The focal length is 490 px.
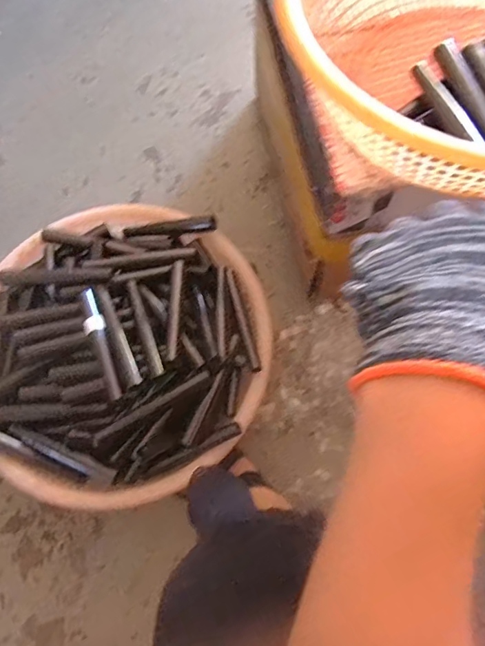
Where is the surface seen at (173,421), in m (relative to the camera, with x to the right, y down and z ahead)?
(-0.083, 0.119, 0.584)

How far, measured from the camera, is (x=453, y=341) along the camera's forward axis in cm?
17.8

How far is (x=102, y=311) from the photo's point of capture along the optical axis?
607 mm

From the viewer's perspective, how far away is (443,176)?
0.434 metres

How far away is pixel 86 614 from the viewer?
2.128 ft

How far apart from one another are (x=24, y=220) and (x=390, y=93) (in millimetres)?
637

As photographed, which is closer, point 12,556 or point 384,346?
point 384,346

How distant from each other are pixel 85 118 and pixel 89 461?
2.129ft

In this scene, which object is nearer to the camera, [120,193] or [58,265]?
[58,265]

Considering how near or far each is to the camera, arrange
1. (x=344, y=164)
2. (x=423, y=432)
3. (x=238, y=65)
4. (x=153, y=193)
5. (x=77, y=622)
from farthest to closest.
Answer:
(x=238, y=65)
(x=153, y=193)
(x=77, y=622)
(x=344, y=164)
(x=423, y=432)

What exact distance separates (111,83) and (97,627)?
2.996 feet

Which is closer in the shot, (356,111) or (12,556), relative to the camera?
(356,111)

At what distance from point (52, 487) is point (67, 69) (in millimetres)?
790

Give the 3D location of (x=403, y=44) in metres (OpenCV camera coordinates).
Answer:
(0.187, -0.323, 0.565)

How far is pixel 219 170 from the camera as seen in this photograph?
0.879 metres

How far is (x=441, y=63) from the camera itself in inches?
19.96

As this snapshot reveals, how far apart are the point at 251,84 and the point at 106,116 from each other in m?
0.280

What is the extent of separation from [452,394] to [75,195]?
0.828 m

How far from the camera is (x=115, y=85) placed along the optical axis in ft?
3.064

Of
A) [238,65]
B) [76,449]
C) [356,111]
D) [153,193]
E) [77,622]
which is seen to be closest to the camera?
[356,111]

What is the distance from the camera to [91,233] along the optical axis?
0.695 m

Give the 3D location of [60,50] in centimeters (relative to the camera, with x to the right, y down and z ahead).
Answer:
(-36.7, -54.8, 98.1)

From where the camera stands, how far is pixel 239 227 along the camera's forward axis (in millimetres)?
835
